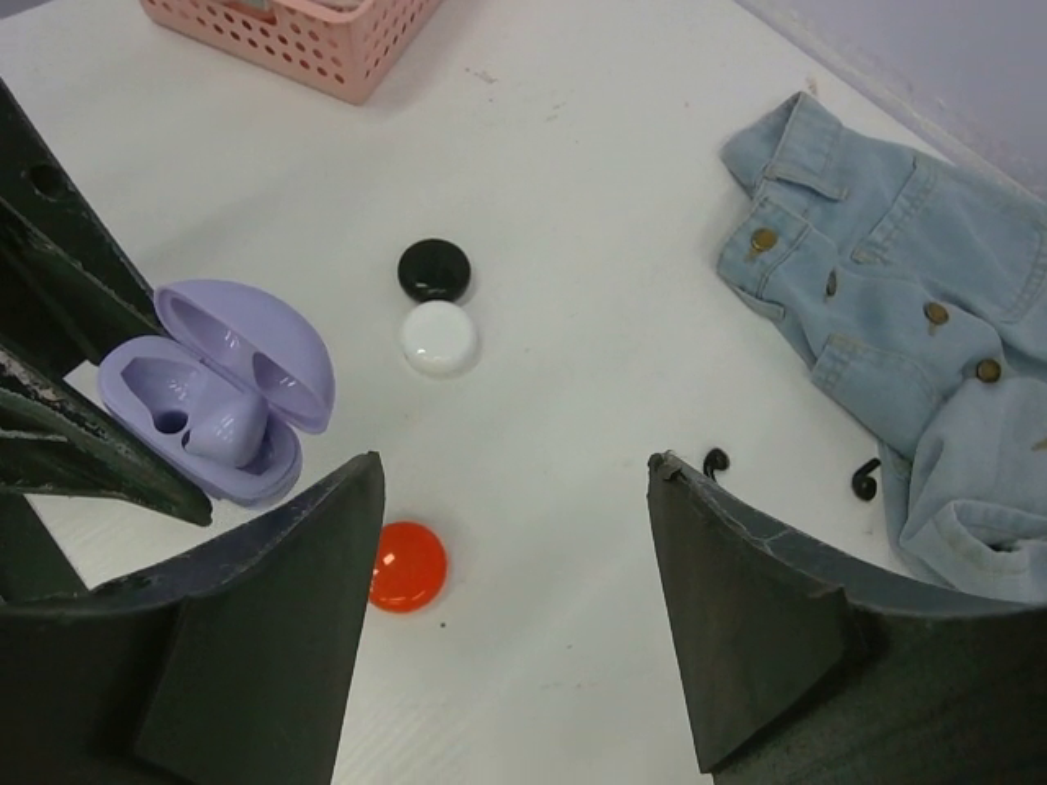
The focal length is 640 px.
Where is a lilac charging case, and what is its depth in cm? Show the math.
Location: (241, 342)
Edges: (169, 461), (288, 305)
Size in pixels = √((288 - 169)² + (461 - 305)²) = 196 px
Real size ≈ 4.2 cm
Depth = focal length × real size / size in pixels = 640 × 4.2 / 196 = 13.7 cm
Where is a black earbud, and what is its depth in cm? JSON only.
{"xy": [862, 486], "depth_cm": 40.2}
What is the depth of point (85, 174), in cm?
44.1
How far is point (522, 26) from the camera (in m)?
0.556
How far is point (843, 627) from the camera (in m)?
0.061
